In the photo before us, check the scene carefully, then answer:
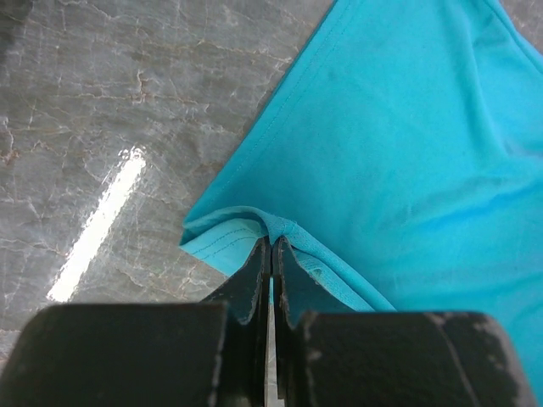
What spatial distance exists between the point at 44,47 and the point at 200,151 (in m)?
0.11

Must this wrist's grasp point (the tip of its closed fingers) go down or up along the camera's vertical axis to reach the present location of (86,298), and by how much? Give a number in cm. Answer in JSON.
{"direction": "down", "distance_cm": 4.6}

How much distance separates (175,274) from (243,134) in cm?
11.4

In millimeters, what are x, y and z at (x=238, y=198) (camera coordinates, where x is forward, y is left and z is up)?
(247, 28, 4)

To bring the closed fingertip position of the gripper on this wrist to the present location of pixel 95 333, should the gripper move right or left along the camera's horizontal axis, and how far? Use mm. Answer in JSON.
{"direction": "left", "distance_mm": 16}

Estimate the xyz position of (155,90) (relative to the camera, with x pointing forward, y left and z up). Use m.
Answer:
(0.226, 0.082, 0.078)

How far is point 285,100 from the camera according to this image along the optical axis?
24.8 centimetres

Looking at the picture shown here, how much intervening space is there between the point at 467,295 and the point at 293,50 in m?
0.27

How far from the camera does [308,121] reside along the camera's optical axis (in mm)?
253

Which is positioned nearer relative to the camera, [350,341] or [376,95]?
[350,341]

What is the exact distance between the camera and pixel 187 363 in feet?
0.10

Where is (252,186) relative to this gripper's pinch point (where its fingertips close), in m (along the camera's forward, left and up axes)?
(0.100, 0.016, 0.032)

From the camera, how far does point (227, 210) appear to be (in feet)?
0.77

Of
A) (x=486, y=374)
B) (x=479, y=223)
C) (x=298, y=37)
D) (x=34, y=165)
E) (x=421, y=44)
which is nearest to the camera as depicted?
(x=486, y=374)

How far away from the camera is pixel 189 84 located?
231 mm

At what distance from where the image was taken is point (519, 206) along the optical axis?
0.31 meters

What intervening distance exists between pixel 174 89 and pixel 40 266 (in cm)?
14.9

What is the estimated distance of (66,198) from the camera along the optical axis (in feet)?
0.72

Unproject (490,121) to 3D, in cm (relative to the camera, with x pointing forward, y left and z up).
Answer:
(29.2, -19.0, 7.4)

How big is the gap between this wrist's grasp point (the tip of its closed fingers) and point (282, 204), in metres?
0.11

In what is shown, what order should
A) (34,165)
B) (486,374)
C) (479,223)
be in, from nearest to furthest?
(486,374), (34,165), (479,223)

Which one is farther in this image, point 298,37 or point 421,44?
point 421,44

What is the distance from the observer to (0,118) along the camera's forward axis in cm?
20.5

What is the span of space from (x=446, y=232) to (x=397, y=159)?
82 millimetres

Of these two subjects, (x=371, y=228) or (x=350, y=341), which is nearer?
(x=350, y=341)

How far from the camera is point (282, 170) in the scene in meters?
0.25

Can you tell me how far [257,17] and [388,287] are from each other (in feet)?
0.78
